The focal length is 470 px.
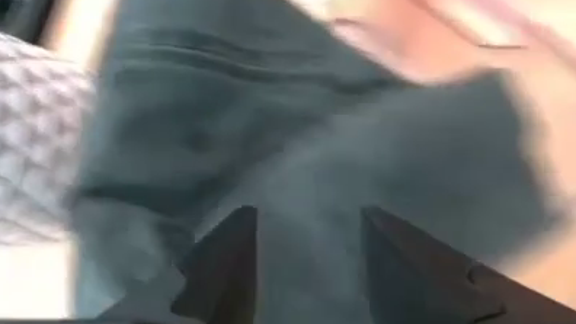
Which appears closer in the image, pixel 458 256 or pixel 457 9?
pixel 458 256

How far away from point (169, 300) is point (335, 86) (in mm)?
139

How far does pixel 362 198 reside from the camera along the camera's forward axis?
0.566 feet

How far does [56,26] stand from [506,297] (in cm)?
37.6

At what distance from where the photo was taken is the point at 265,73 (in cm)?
18.9

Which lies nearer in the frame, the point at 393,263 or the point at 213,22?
the point at 393,263

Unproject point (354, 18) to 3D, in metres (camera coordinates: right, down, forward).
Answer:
(0.037, -0.082, 0.266)

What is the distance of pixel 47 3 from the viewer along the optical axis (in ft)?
1.157

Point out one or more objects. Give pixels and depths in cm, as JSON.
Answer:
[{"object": "hat", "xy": [280, 131], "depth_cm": 18.7}]

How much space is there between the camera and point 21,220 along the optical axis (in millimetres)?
261

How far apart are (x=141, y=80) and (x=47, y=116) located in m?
0.109

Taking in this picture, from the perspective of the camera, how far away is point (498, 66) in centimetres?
23.6

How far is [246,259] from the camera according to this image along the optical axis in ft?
0.279

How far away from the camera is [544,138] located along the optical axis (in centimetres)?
22.6

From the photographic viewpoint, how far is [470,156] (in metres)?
0.171

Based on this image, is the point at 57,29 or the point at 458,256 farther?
the point at 57,29

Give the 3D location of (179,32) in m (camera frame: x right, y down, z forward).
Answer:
(-0.043, -0.052, 0.185)

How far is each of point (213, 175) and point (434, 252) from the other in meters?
0.118
